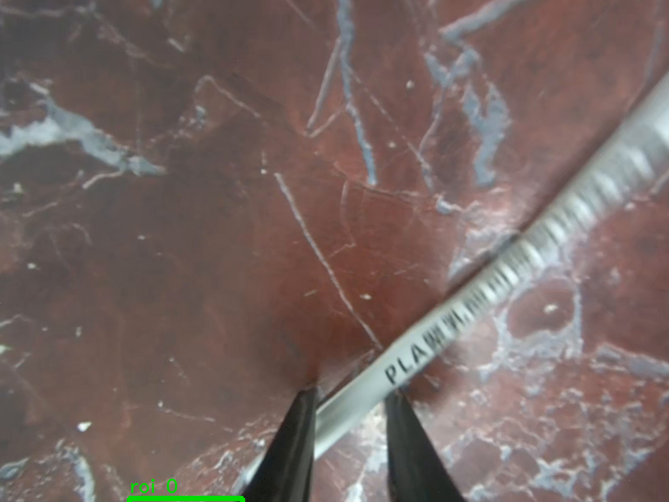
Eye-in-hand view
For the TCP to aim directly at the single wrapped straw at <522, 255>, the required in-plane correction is 50 mm right and 47 mm up.
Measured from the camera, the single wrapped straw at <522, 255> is 83 mm away.
